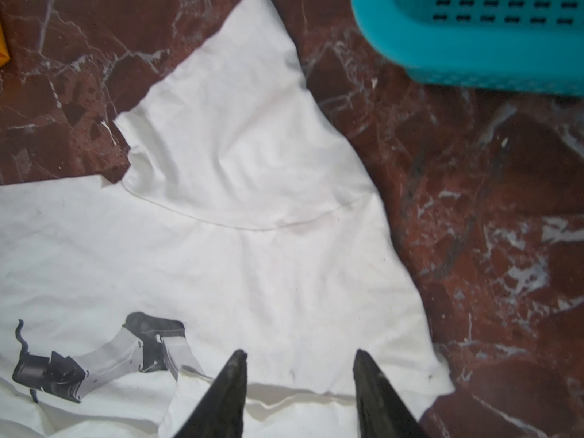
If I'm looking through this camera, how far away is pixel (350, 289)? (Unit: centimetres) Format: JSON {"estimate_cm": 21}
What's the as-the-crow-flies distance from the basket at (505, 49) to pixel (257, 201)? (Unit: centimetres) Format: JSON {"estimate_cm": 18}
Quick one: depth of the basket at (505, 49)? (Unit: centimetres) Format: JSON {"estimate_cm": 8}
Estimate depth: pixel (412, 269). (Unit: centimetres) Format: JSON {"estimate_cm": 20}
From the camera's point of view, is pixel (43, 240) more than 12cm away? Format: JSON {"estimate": true}
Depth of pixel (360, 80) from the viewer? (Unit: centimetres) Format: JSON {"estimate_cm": 19}
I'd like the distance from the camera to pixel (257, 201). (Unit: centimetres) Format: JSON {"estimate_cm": 22}
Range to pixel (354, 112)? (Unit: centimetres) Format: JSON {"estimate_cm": 20}
